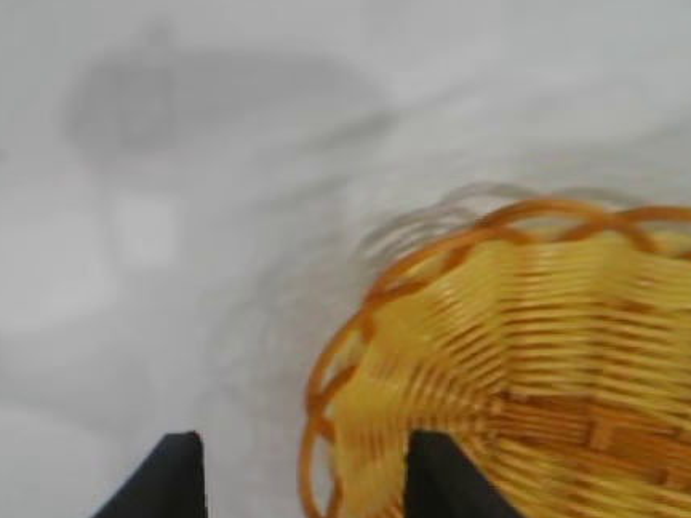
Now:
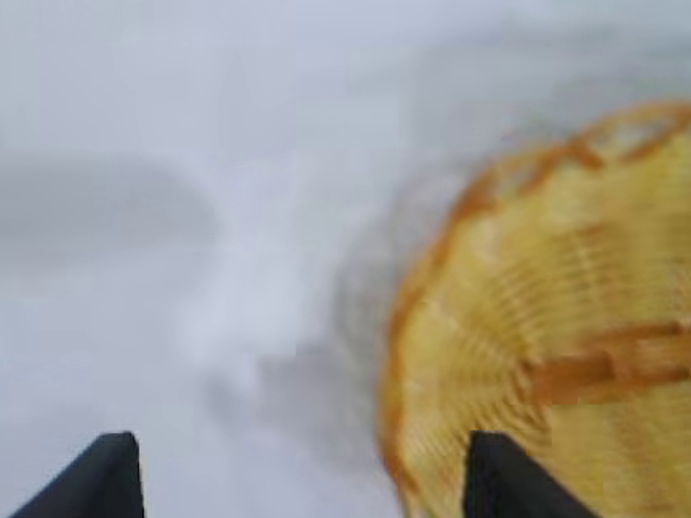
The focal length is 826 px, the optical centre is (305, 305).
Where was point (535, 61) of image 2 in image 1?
out of view
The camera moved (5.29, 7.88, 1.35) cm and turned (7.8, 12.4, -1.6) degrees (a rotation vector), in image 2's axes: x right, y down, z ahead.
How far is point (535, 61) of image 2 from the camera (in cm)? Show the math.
Match in image 1: out of view, so can't triangulate
Estimated depth: about 22.2 cm
